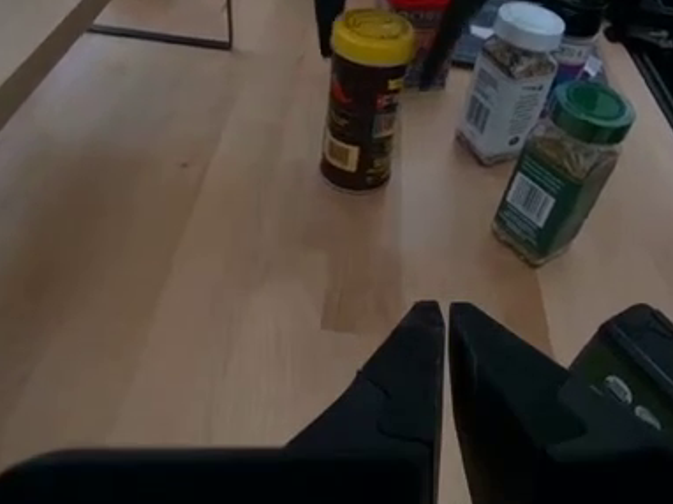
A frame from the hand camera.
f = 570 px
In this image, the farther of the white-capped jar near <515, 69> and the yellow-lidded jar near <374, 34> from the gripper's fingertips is the white-capped jar.
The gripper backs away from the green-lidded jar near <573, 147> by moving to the left.
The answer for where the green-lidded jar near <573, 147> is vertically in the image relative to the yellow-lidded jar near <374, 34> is down.
